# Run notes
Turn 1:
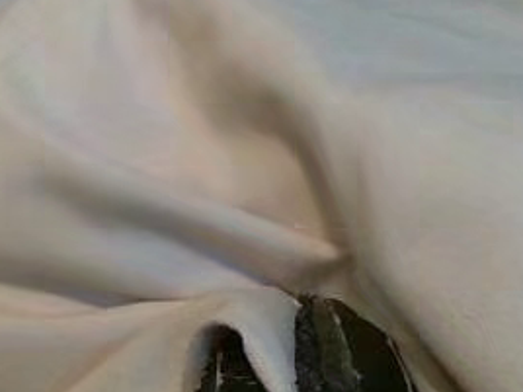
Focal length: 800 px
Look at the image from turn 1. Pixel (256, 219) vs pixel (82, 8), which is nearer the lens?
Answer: Closer: pixel (256, 219)
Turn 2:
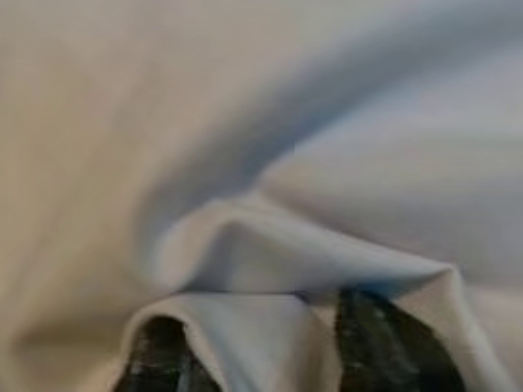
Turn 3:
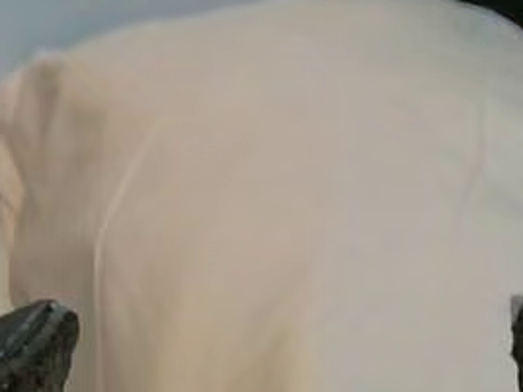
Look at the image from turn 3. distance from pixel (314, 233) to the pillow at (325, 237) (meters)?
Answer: About 0.004m apart.
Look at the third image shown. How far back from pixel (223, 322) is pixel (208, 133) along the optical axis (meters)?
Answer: It's 0.064m deeper.
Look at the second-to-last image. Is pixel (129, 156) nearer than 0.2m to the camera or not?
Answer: yes
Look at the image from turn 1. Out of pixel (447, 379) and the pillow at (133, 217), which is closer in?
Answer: Pixel (447, 379), by the look of it.
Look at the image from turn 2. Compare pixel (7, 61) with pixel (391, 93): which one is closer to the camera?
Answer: Pixel (391, 93) is in front.
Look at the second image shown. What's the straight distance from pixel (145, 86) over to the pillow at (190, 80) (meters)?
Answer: ~0.008m
